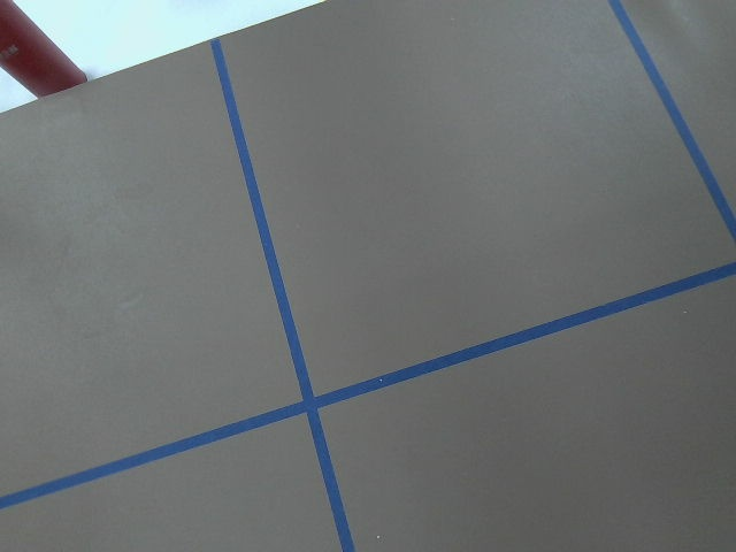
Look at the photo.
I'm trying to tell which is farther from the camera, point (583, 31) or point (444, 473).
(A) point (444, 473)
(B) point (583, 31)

(B)

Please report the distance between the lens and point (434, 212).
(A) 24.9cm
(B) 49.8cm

(B)

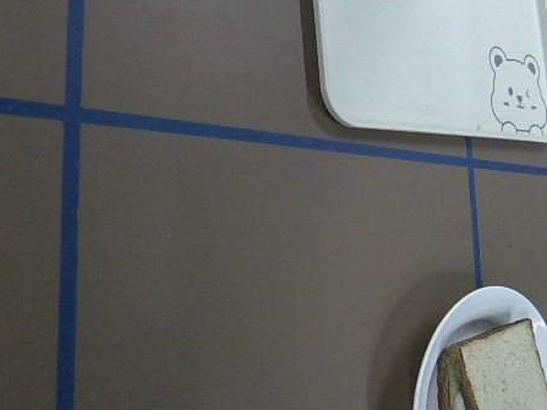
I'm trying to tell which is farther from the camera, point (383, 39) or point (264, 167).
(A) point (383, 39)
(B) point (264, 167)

(A)

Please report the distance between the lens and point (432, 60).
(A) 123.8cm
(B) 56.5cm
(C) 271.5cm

(B)

